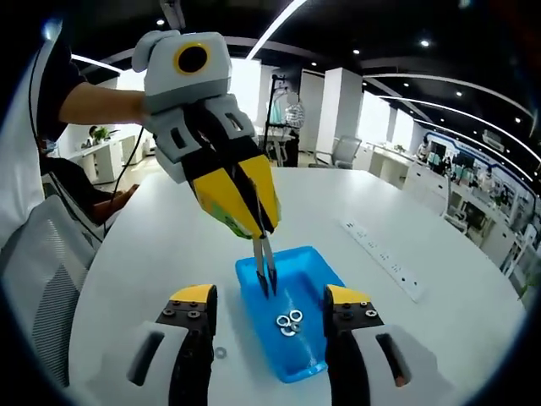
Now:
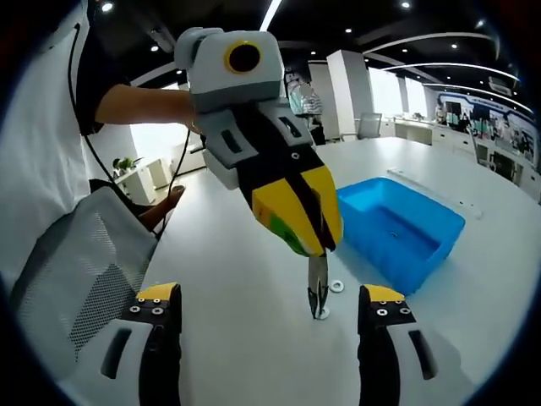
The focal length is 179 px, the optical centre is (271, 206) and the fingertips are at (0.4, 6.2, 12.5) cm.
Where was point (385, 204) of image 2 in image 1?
[309, 274]
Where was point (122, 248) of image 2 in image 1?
[66, 255]
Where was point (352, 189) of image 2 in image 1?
[281, 256]
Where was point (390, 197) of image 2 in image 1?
[313, 269]
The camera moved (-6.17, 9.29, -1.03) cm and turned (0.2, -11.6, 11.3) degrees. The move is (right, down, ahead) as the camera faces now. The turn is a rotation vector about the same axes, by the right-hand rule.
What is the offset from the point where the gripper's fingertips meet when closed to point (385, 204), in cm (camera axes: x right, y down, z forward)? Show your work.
Match in image 1: (309, 274)
Lens distortion: too large to triangulate
Depth ≈ 25.6 cm
Right of the camera ≈ 19.2 cm
Down from the camera ≈ -0.4 cm
Offset = (right, down, depth) - fingertips = (19.2, -0.4, 25.6) - (0.4, 6.2, 12.5) = (18.8, -6.6, 13.1) cm
If I closed now, would that point be between the fingertips? no
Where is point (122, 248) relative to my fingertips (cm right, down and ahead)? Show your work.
Match in image 1: (66, 255)
Lens distortion: too large to triangulate
Depth ≈ 21.2 cm
Right of the camera ≈ -24.6 cm
Down from the camera ≈ 6.8 cm
Offset = (right, down, depth) - fingertips = (-24.6, 6.8, 21.2) - (0.4, 6.2, 12.5) = (-25.0, 0.6, 8.7) cm
If I closed now, would that point be between the fingertips? no
